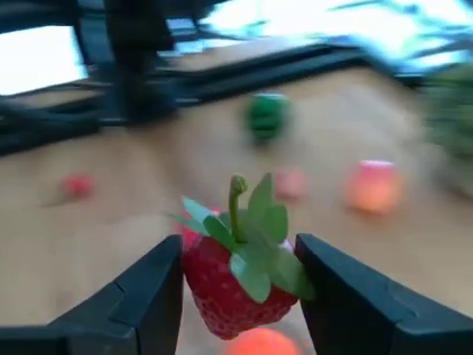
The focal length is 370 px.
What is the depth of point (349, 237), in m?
0.366
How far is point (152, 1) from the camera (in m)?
0.431
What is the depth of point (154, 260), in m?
0.087
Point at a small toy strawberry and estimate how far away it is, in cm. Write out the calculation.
Pixel: (249, 282)
Endpoints: (185, 275), (286, 237)
Apparent size = sqrt((286 - 185)^2 + (275 - 237)^2) = 108 px
Actual size ≈ 2.8 cm
Depth = focal length * actual size / apparent size = 370 * 2.8 / 108 = 9.6 cm
